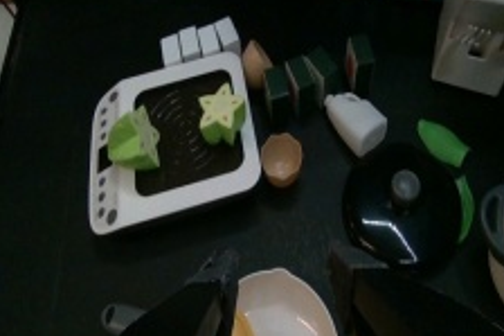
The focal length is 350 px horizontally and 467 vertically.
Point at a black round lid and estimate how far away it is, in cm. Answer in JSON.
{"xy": [401, 206], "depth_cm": 32.1}
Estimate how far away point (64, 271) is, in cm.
34.6
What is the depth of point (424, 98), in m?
0.40
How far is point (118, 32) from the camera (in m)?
0.51
